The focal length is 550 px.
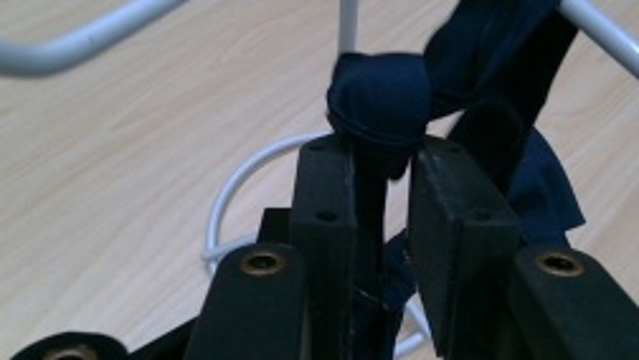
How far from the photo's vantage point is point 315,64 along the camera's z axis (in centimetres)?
36.5

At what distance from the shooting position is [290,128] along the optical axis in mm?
334

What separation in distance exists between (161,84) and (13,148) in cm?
9.1

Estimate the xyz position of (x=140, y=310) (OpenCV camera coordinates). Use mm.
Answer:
(-86, 63, 268)

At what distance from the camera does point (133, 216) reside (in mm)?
297

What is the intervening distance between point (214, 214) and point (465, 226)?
8.97 inches

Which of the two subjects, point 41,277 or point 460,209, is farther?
point 41,277

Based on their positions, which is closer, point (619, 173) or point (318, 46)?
point (619, 173)

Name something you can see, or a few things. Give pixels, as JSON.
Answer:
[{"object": "dark navy bow tie", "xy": [381, 107]}]

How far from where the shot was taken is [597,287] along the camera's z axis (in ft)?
0.223

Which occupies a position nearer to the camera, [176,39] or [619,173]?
[619,173]

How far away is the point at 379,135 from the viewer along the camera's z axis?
108 mm

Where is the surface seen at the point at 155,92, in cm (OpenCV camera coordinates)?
(-10.2, -5.5, 34.8)

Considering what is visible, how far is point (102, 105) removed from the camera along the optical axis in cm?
34.1

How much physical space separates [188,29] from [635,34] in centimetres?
32.0

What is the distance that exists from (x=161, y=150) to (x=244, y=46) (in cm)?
9.8

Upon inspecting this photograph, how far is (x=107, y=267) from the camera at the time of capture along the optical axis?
0.281m

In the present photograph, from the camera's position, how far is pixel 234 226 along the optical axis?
29.5 cm
